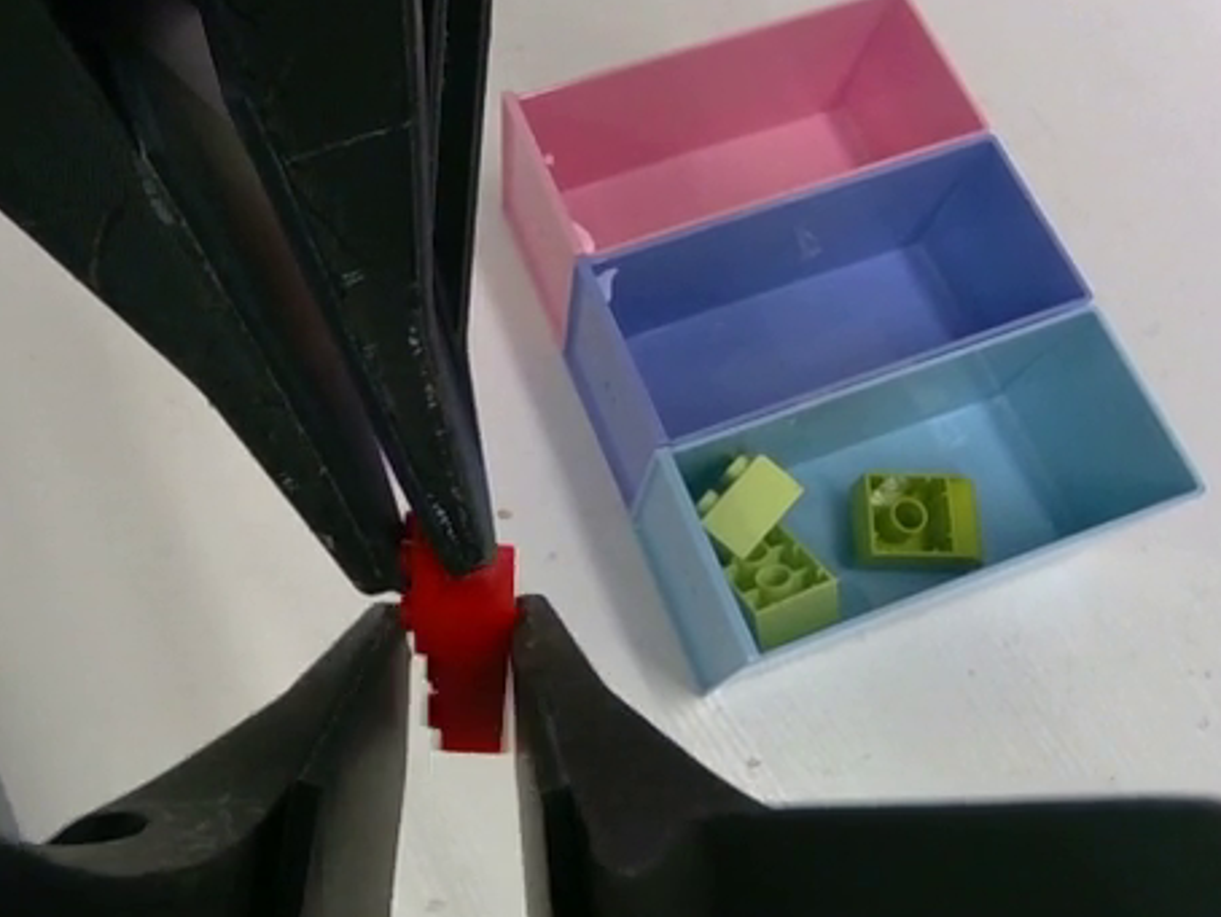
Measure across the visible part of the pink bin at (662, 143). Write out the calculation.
Physical size: about 17.4 cm
Edge pixels: (516, 226), (920, 24)
Size in pixels = sqrt((920 - 516)^2 + (226 - 24)^2) = 452 px
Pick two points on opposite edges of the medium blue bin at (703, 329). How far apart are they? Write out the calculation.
Physical size: about 17.7 cm
Edge pixels: (581, 393), (1027, 198)
Size in pixels = sqrt((1027 - 581)^2 + (393 - 198)^2) = 487 px
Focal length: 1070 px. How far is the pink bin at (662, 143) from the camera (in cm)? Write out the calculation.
Depth = focal length * physical size / size in pixels = 1070 * 17.4 / 452 = 41.2 cm
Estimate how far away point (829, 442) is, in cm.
40.0
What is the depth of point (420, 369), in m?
0.110
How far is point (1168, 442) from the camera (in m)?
0.350
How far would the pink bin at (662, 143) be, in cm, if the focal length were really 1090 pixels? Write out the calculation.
Depth = focal length * physical size / size in pixels = 1090 * 17.4 / 452 = 42.0 cm
